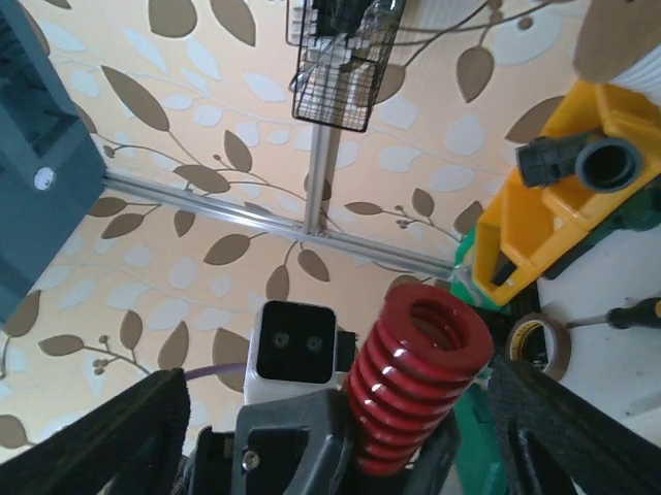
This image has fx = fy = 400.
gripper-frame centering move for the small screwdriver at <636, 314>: right by 29.8 cm and down by 16.3 cm
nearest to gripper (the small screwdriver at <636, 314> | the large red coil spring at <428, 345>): large red coil spring
